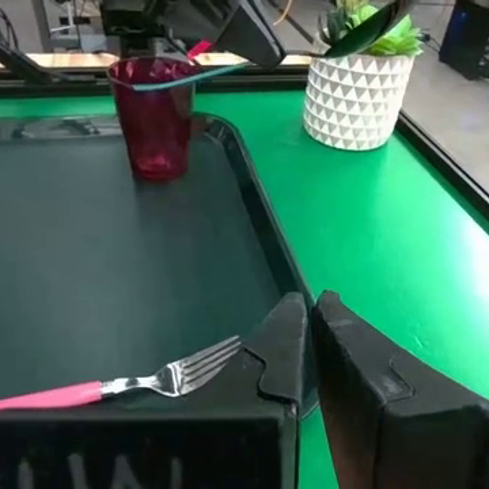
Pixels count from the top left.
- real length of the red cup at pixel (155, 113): 131 mm
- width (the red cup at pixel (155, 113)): 77 mm
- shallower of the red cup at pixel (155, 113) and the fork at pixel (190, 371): the fork
